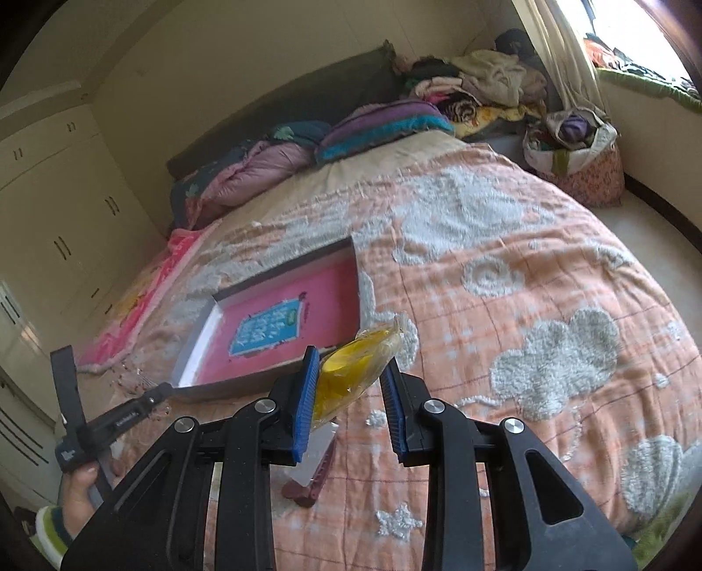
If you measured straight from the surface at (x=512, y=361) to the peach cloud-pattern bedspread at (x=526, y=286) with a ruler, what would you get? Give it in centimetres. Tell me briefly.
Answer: Roughly 9.9 centimetres in a straight line.
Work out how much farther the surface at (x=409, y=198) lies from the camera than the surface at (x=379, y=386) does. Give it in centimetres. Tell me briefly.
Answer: Just about 30.0 centimetres.
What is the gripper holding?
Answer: It is holding a yellow item in clear, shiny wrapping.
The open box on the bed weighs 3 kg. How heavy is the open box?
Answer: The open box weighs 3 kg.
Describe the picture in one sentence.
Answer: A black gripper holds a yellow item in clear wrapping over a bed with a peach checked cover, with an open pink-lined box on it and piles of clothes and bedding behind.
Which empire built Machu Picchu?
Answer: The Inca Empire
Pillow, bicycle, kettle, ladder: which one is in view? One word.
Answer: Pillow
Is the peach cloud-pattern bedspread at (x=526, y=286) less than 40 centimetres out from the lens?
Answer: yes
